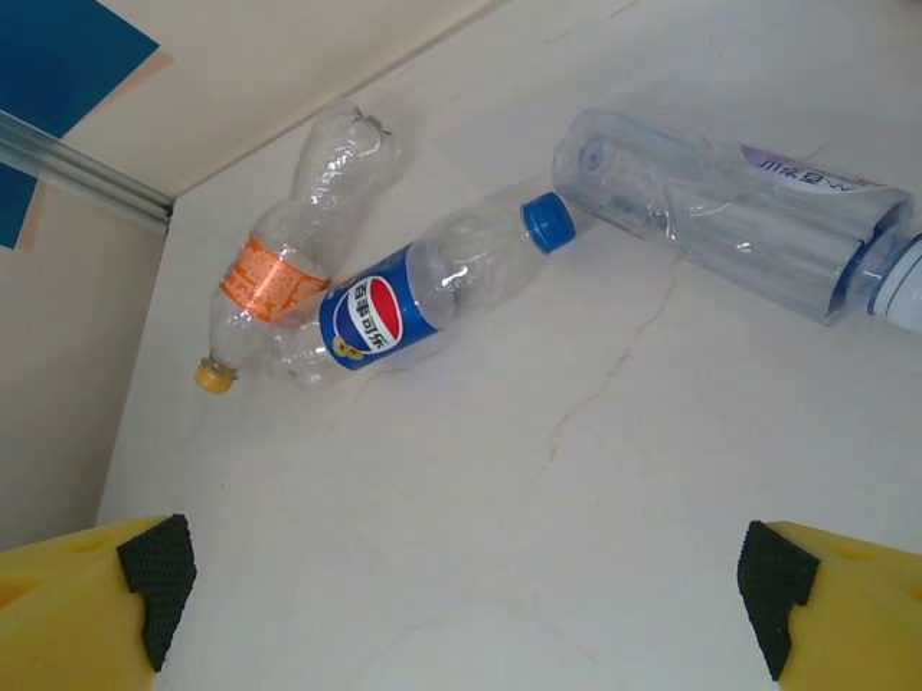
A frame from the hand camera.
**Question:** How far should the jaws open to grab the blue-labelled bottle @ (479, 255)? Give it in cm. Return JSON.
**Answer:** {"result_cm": 5.5}

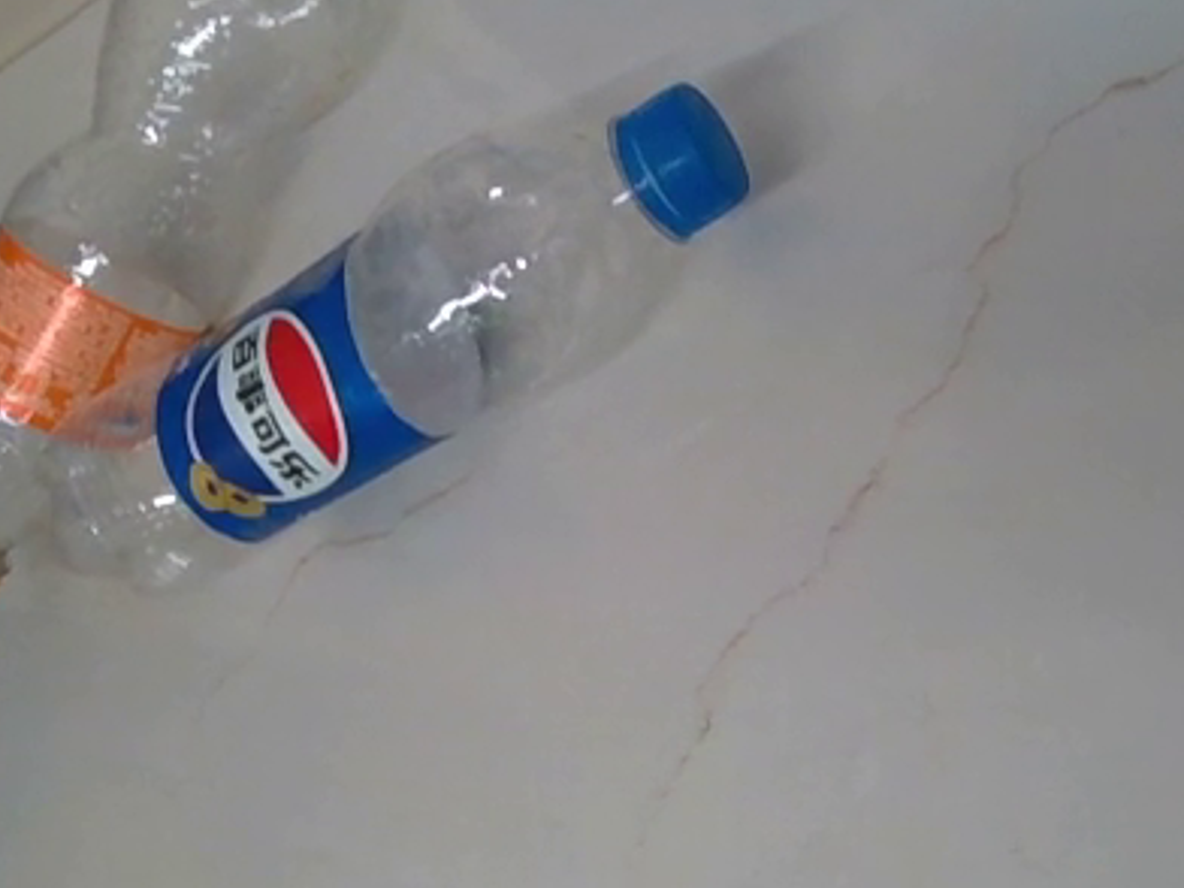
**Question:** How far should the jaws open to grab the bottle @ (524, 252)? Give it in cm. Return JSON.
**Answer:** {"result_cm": 5.2}

